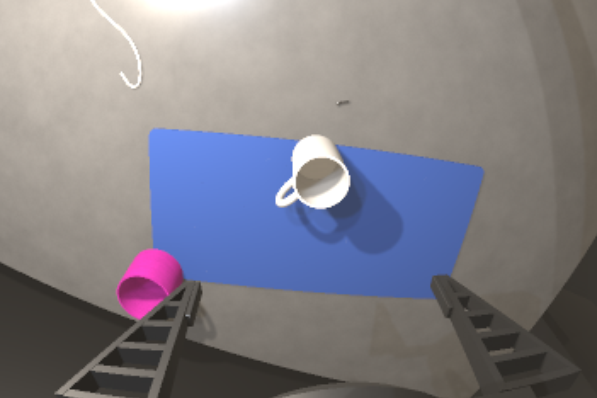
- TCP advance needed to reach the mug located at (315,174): 15.2 inches.
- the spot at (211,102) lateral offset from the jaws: 4.5 inches to the left.
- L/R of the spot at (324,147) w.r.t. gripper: Right.
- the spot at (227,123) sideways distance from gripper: 3.7 inches to the left.
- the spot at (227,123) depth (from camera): 19.8 inches.
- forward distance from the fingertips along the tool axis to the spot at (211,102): 15.6 inches.
